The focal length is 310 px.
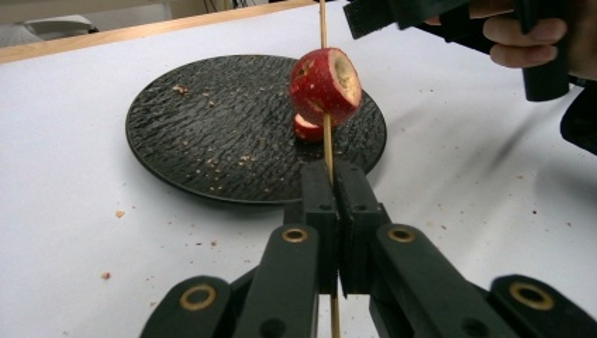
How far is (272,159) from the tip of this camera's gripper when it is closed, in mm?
121

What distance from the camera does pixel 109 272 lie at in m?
0.167

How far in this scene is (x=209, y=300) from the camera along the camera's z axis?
0.056 metres

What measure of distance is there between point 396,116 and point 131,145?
0.794ft

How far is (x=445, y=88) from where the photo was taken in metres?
0.369

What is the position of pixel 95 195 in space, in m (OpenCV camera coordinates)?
(-0.136, 0.017, 0.203)

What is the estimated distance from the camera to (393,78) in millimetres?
376

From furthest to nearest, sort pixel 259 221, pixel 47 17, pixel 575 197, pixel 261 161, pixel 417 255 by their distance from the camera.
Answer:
pixel 47 17 → pixel 575 197 → pixel 261 161 → pixel 259 221 → pixel 417 255

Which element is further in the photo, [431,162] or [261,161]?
[431,162]

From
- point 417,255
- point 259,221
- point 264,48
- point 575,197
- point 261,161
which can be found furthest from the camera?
point 264,48

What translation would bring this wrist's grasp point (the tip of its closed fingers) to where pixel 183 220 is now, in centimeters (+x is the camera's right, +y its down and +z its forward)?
(-8.4, 2.5, 8.3)

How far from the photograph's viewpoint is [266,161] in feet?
0.750

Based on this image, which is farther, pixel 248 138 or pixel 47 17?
pixel 47 17

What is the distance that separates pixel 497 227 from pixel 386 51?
30.1 centimetres

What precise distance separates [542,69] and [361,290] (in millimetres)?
228

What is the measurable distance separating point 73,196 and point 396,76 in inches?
13.77

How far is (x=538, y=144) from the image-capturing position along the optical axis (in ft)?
0.984

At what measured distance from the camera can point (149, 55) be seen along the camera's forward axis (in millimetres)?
349

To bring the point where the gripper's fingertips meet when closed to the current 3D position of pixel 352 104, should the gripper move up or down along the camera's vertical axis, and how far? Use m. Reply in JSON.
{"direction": "up", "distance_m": 0.031}

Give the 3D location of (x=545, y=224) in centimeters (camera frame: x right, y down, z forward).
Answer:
(18.2, 4.1, 22.4)

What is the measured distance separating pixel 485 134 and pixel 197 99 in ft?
0.918

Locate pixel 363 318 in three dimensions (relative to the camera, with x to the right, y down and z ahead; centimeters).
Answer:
(3.5, 8.1, 16.4)

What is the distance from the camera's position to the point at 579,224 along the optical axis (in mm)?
227

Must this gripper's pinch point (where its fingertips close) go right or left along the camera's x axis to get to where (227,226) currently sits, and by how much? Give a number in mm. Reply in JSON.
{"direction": "left", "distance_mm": 56}

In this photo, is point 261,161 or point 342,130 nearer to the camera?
point 261,161

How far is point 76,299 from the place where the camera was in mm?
156
